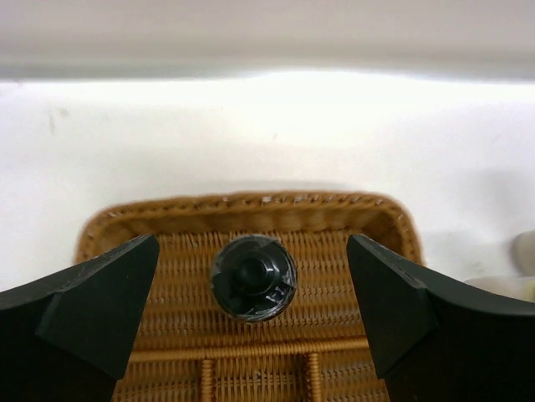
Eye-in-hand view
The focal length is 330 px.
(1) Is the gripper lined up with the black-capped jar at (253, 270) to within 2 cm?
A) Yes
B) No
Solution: B
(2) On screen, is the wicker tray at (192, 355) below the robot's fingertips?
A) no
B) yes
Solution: B
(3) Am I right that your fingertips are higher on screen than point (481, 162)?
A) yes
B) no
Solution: B
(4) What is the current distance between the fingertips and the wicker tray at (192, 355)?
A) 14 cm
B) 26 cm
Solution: A
